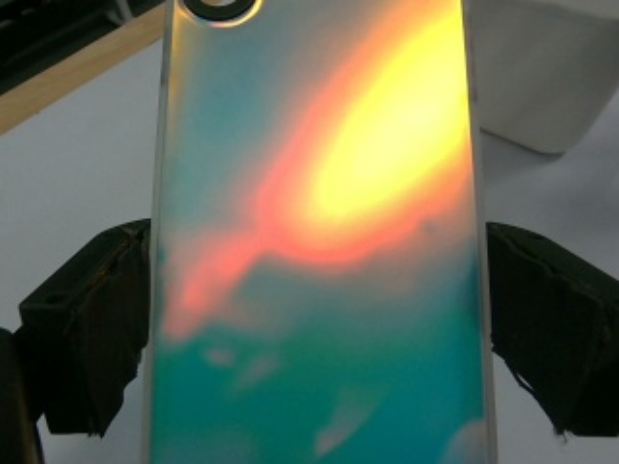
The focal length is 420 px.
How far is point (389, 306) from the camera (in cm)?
8.0
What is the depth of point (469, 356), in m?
0.080
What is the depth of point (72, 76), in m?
0.427
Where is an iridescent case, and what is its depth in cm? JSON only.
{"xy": [320, 354], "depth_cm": 7.9}
